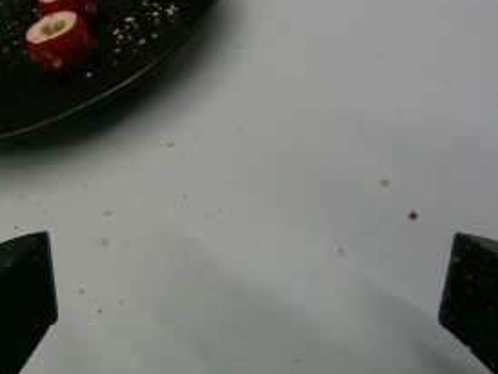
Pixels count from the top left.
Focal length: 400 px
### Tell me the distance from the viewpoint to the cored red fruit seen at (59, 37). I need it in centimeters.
about 17.8 cm

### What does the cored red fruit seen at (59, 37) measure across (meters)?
about 0.030 m

